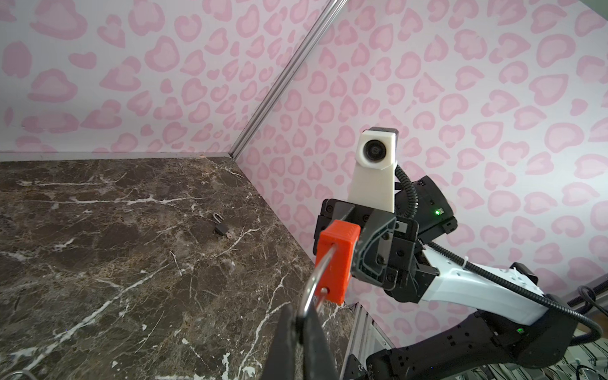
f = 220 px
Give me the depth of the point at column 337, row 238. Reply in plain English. It's 13.6 centimeters away.
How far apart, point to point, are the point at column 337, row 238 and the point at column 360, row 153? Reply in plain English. About 11.6 centimeters.
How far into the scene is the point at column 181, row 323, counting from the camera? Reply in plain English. Looks like 38.8 centimeters.
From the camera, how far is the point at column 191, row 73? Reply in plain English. Roughly 54.2 centimeters.
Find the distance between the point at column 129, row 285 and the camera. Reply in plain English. 37.0 centimeters or so.
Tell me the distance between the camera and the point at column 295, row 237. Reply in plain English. Estimated at 89.8 centimeters.
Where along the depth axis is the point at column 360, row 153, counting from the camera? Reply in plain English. Somewhere near 22.7 centimeters.
